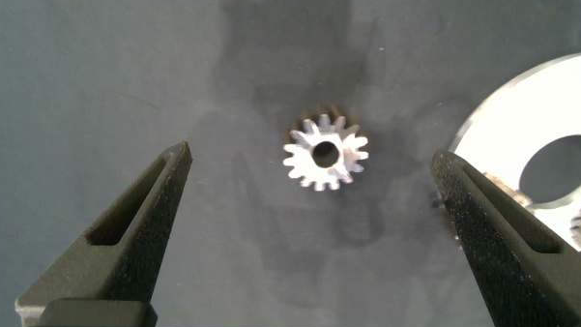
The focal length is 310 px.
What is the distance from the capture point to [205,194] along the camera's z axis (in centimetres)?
20.2

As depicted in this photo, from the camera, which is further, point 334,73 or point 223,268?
point 223,268

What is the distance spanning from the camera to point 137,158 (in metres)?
0.189

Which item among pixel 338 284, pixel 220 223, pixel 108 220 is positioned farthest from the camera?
pixel 338 284

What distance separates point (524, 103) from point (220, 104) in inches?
6.66

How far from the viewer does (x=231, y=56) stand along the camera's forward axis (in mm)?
167

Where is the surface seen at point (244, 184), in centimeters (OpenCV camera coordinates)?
(-3.0, 1.3, 19.9)

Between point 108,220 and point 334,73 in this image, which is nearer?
point 108,220

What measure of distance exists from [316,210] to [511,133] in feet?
0.404

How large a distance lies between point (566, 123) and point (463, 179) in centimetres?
13.2

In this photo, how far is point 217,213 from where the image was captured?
0.208 metres

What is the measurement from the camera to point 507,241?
0.081 metres

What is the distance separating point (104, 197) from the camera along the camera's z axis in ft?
0.658

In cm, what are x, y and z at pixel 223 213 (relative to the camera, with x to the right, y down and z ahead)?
(-4.4, 3.3, 20.8)

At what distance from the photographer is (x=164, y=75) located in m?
0.170

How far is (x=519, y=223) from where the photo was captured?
0.289ft

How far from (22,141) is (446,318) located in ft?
1.075

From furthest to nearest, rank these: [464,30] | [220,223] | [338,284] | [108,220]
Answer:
[338,284] > [220,223] > [464,30] > [108,220]

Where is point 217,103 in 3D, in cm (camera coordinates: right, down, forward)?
(-4.1, -3.4, 17.7)

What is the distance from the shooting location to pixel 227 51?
0.165 metres

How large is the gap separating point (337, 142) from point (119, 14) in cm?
13.2

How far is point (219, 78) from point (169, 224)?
0.095m

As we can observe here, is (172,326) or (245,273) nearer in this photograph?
(245,273)
